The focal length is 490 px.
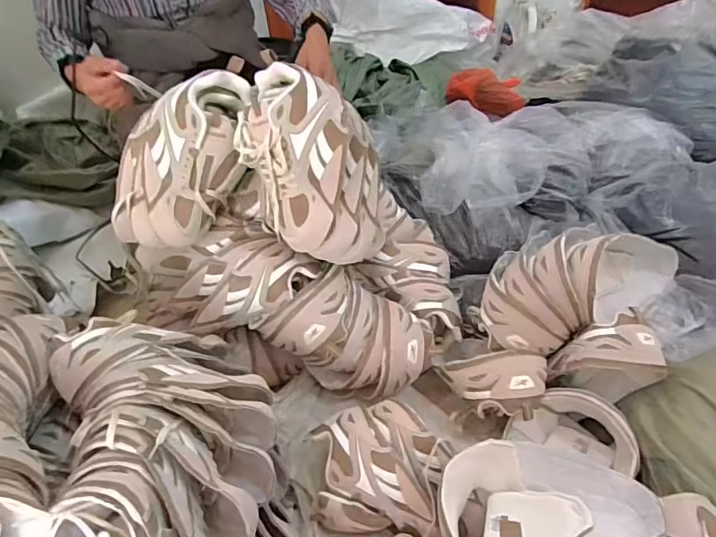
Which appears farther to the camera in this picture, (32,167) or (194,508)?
(32,167)

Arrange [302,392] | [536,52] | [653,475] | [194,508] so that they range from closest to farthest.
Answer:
[194,508], [653,475], [302,392], [536,52]

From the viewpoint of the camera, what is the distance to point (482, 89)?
1249 millimetres

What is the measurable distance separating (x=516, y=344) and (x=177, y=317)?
571 millimetres

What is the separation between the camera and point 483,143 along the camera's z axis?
0.93 meters

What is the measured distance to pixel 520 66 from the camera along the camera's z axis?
1.91 metres

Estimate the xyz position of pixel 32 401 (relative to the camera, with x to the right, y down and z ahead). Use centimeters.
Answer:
(-42.5, 17.3, 64.2)

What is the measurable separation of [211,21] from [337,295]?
614 mm

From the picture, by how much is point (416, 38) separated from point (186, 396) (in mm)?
1498

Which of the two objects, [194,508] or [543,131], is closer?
[194,508]

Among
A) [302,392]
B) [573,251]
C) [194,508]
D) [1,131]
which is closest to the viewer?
[194,508]

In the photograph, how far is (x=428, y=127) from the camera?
124.1 centimetres

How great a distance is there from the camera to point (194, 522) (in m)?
0.52

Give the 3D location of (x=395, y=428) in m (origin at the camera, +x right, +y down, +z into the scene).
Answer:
(0.053, 0.226, 0.696)

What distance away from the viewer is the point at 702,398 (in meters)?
0.70

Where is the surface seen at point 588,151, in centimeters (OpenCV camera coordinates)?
(52.1, -26.4, 111.0)

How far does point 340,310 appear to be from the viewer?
2.556 ft

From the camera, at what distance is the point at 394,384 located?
32.03 inches

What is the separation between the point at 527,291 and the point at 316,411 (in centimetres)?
40.7

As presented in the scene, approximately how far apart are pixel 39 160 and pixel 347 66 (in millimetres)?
866

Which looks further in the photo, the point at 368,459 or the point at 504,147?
the point at 504,147

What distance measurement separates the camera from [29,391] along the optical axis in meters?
0.63

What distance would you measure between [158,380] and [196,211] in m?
0.24
